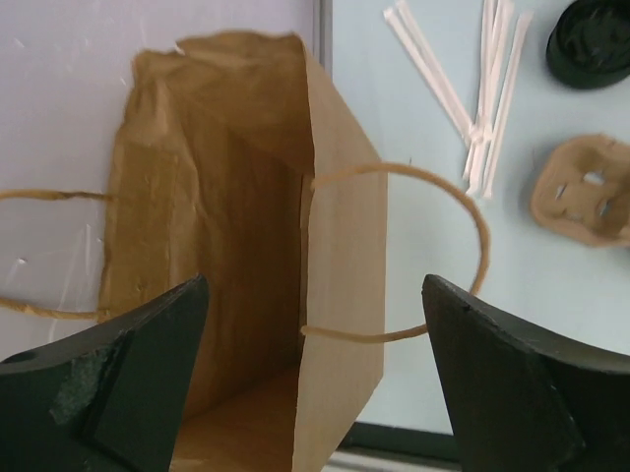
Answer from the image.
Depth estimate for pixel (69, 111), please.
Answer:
Roughly 9.2 inches
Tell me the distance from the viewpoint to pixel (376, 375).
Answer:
Roughly 16.4 inches
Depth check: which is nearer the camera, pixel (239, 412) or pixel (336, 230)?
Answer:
Pixel (336, 230)
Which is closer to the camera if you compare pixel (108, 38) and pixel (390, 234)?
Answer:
Pixel (108, 38)
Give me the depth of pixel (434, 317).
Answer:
Roughly 5.3 inches
